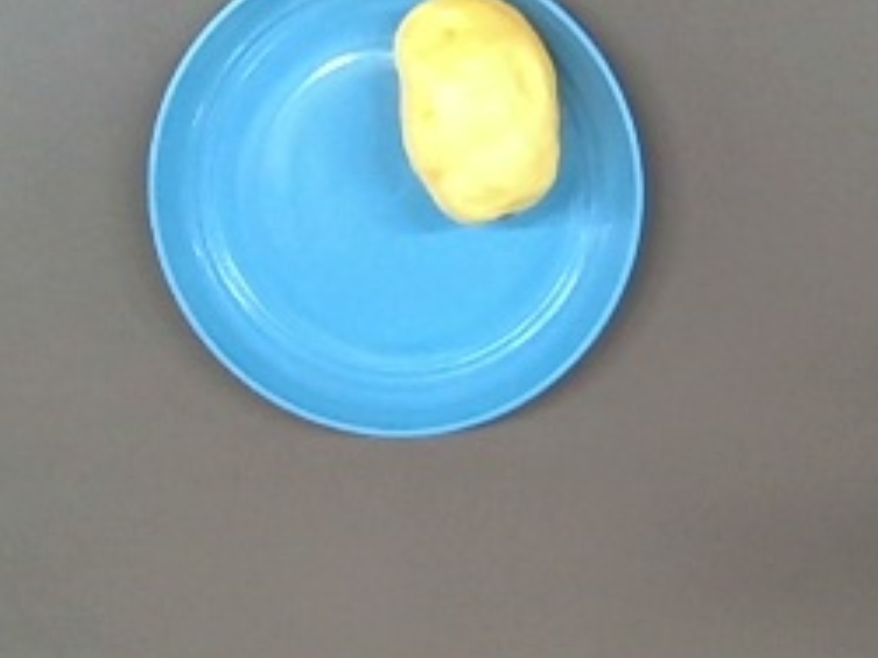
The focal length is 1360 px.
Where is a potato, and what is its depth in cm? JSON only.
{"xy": [477, 82], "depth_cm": 50.6}
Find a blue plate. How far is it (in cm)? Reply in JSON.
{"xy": [376, 313], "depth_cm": 57.3}
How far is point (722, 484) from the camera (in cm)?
58.7
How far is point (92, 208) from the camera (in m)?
0.574
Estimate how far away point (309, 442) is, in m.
0.591
